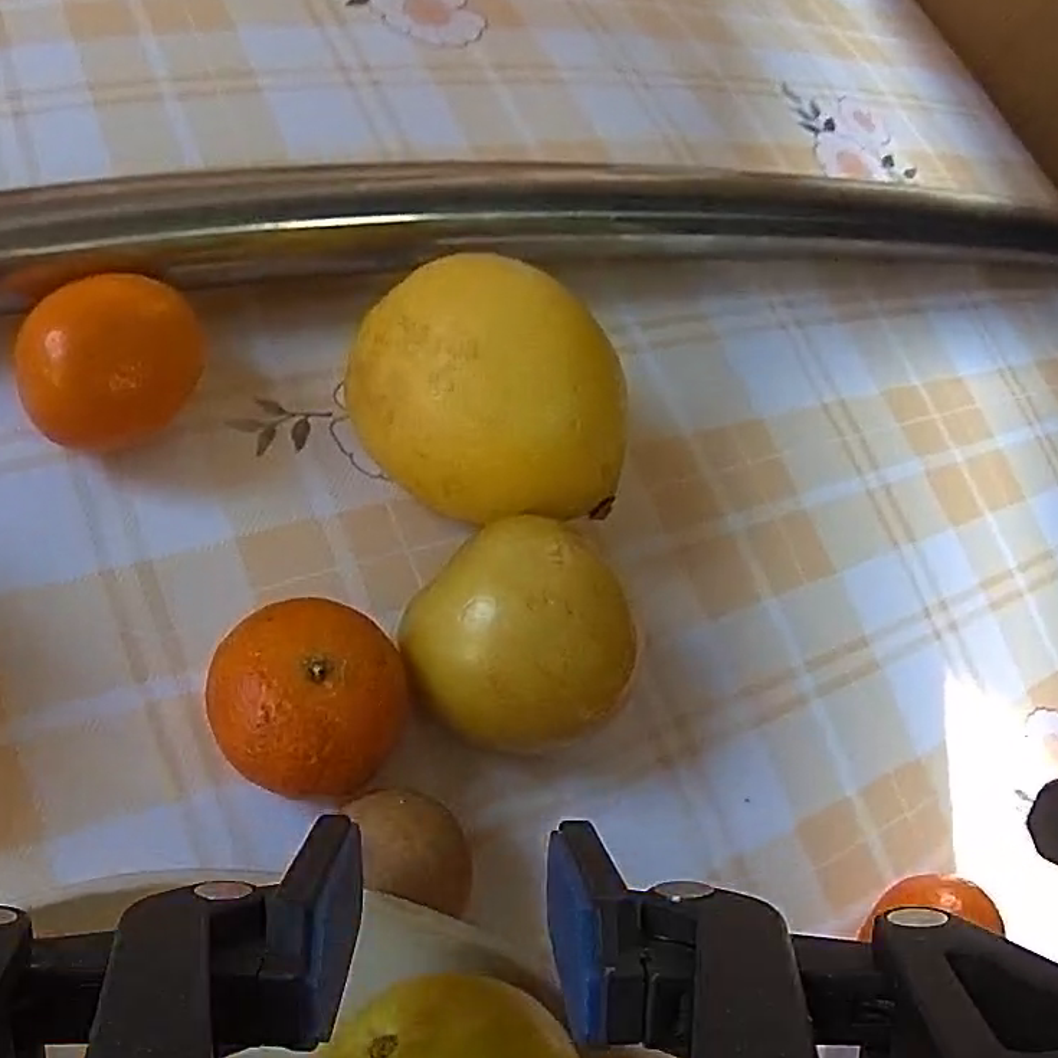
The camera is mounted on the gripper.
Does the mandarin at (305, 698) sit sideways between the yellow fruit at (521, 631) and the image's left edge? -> yes
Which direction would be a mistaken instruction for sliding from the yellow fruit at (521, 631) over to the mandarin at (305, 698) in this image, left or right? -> right
